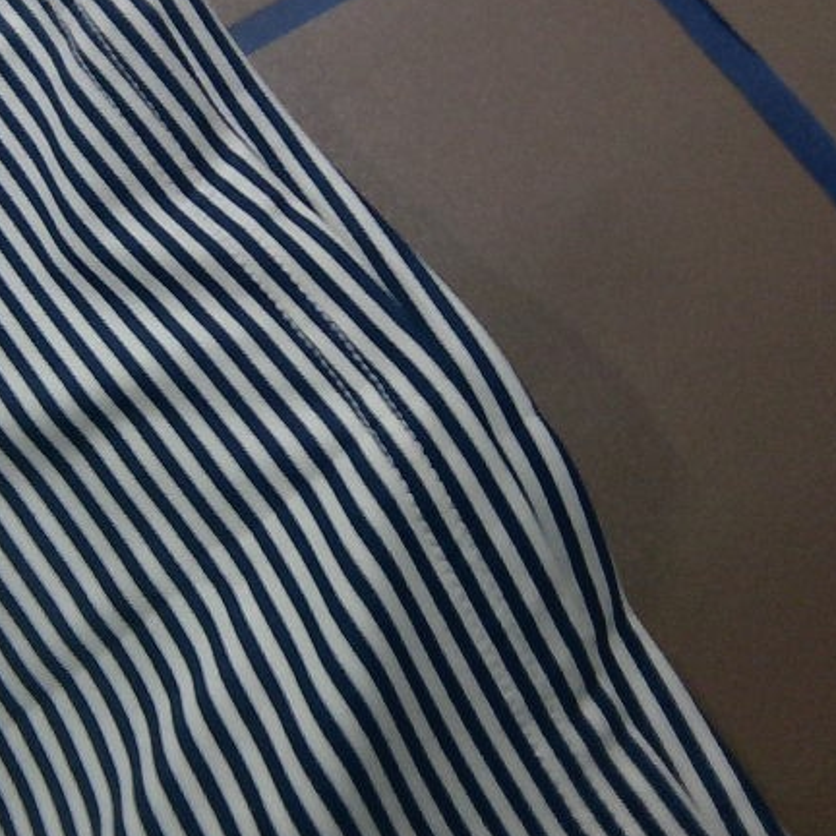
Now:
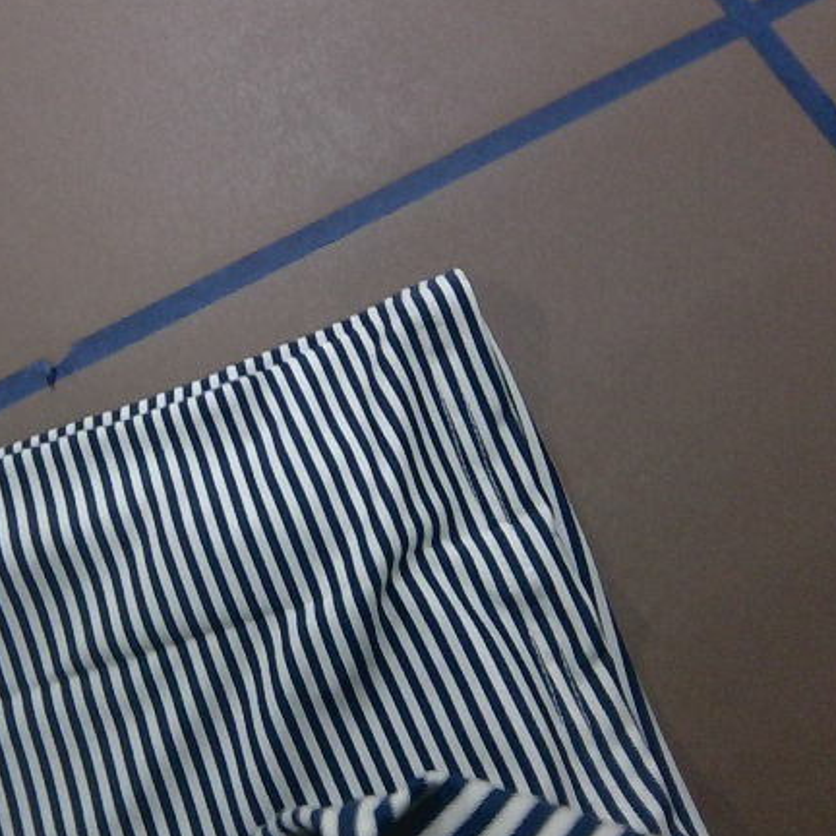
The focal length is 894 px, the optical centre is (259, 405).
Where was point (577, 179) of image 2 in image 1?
[338, 78]
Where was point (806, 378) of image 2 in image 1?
[642, 331]
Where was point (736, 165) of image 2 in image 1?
[547, 48]
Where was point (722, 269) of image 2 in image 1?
[529, 189]
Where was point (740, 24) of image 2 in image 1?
out of view
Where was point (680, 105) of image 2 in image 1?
out of view
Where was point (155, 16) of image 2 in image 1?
out of view
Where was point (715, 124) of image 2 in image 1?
out of view
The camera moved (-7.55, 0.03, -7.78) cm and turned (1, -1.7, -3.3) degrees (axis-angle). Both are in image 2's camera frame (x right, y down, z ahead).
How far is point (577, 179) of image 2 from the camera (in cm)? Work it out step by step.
In image 1: (338, 78)
Lens distortion: small
With the camera's turn undone = (338, 78) rotated by (-1, 1.7, 3.3) degrees = (382, 100)
Shift in x = 382 - 577 = -195 px
Pixels from centre = 382 - 259 = 123 px
Depth = (focal length * move right - pixels from centre * move ahead) / shift = (894 * (-7.55) - 123 * (-7.78)) / (-195) = (-6749.7 - (-956.94)) / (-195) = -5792.76 / (-195) = 29.7 cm
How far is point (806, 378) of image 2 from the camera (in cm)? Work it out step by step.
In image 1: (642, 331)
Lens distortion: small
With the camera's turn undone = (642, 331) rotated by (-1, 1.7, 3.3) degrees = (677, 369)
Shift in x = 677 - 806 = -129 px
Pixels from centre = 677 - 259 = 418 px
Depth = (focal length * move right - pixels from centre * move ahead) / shift = (894 * (-7.55) - 418 * (-7.78)) / (-129) = (-6749.7 - (-3252.04)) / (-129) = -3497.66 / (-129) = 27.1 cm
